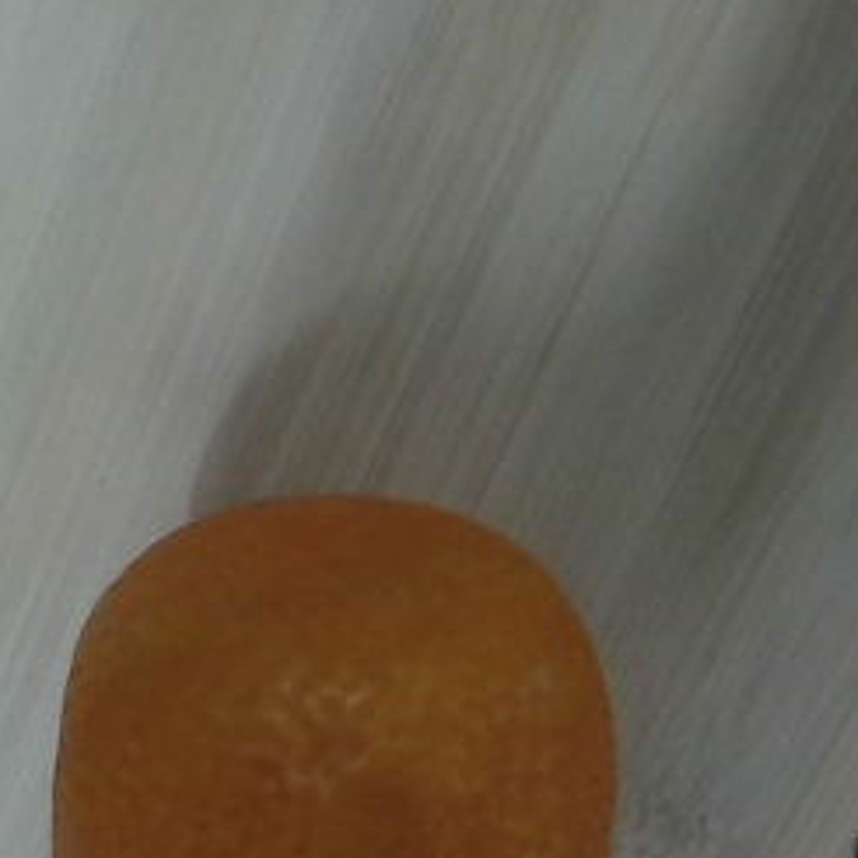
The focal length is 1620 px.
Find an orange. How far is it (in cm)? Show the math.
Pixel: (341, 800)
Edge pixels: (54, 815), (614, 815)
Size in the image = 614 - 54 = 560 px
Physical size ≈ 6.7 cm
Distance = focal length * physical size / size in the image = 1620 * 6.7 / 560 = 19.4 cm
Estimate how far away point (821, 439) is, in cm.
23.3
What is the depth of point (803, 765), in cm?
24.4
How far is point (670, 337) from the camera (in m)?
0.23
